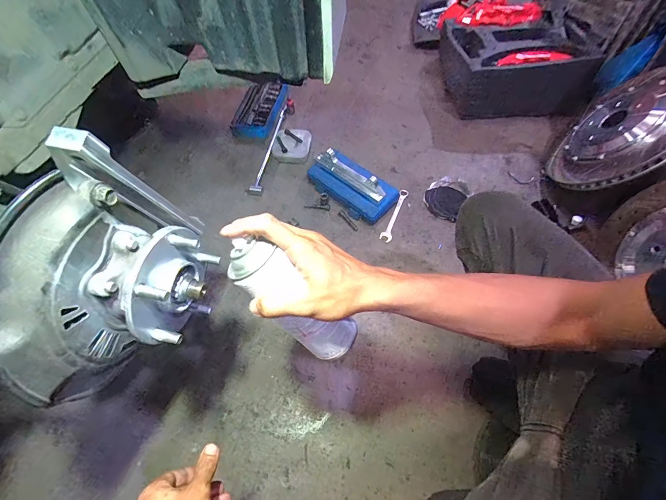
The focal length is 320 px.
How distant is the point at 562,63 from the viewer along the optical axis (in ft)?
3.384

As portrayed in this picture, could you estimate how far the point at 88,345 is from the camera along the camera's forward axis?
13.30 inches

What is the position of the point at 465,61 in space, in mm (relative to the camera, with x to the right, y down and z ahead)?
(422, -602, 1031)

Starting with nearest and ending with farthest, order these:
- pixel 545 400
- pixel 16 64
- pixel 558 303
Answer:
pixel 558 303 → pixel 545 400 → pixel 16 64

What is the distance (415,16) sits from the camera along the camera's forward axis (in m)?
1.307

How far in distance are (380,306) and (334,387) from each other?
0.463m

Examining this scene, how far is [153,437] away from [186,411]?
0.251 feet

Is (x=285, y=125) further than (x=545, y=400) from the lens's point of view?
Yes

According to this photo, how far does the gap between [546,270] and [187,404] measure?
725 mm

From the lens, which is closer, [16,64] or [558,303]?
[558,303]

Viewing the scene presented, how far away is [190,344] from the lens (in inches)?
30.17

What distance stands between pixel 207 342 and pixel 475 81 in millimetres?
1122

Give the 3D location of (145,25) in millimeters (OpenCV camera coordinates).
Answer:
(-308, -368, 531)

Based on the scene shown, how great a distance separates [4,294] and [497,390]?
773mm

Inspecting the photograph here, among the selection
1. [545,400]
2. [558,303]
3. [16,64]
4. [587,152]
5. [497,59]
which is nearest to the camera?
[558,303]

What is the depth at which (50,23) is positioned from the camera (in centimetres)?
48.7

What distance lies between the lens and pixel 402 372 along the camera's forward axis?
72.5 cm

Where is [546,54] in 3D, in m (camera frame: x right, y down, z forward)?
(0.687, -0.627, 1.041)

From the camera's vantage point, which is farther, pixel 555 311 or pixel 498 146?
pixel 498 146

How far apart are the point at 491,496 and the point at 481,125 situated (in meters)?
1.063

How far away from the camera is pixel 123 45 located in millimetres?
545

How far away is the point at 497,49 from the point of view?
1.072 metres

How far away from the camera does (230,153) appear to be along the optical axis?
1.107 meters
